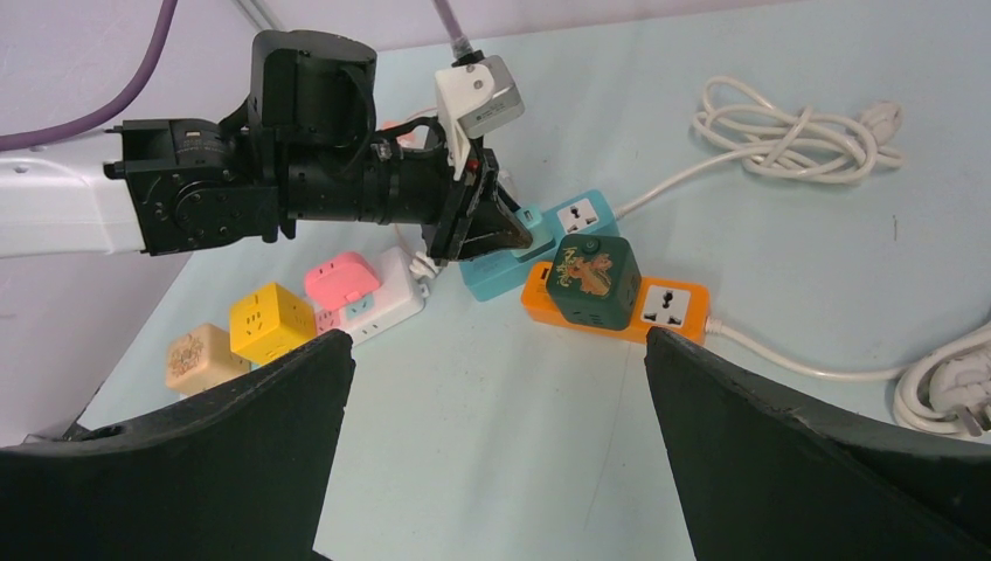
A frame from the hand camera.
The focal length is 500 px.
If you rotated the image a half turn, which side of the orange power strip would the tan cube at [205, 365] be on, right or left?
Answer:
Right.
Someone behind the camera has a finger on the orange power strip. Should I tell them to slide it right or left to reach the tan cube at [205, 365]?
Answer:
Left.
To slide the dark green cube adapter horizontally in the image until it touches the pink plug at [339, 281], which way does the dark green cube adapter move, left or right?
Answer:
Left.
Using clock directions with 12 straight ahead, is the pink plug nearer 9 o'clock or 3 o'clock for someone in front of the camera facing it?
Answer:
3 o'clock.
